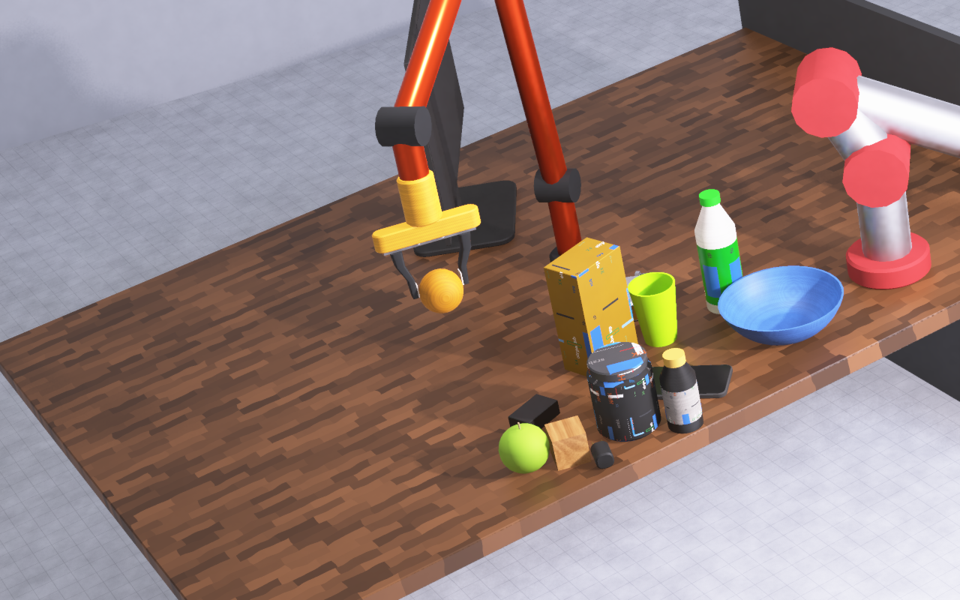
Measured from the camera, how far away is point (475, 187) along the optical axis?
3.68m

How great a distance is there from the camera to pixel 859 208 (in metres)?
3.13

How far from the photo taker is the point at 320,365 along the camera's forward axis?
10.753ft

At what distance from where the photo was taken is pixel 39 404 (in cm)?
334.5

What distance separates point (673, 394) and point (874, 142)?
492mm

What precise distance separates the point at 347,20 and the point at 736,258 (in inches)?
117.65

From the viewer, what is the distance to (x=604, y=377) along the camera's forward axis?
288.6cm

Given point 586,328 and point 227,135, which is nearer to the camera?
point 586,328

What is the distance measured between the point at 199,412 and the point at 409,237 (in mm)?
552

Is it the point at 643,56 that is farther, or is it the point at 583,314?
the point at 643,56

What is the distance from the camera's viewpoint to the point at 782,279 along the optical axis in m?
3.15

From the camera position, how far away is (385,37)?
6.00 meters

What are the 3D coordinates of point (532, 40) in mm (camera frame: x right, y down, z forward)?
(77, -383, 3148)

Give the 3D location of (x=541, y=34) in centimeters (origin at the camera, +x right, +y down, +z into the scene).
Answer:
(16.6, -71.9, 579.6)

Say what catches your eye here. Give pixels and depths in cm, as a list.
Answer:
- box [535,412]: 300.0 cm
- bowl [781,304]: 314.6 cm

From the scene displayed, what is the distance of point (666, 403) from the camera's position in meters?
2.91

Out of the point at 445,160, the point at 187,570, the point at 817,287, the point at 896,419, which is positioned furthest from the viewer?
the point at 896,419

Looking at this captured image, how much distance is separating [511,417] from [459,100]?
886 millimetres
